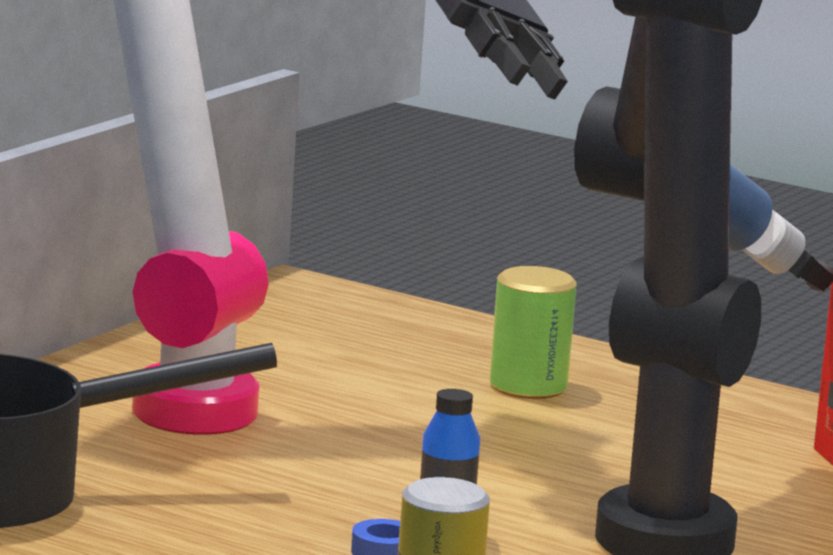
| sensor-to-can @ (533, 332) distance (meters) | 3.01 |
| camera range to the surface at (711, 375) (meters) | 2.60 |
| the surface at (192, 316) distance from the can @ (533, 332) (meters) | 0.35 |
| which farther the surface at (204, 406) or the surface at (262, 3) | surface at (262, 3) |
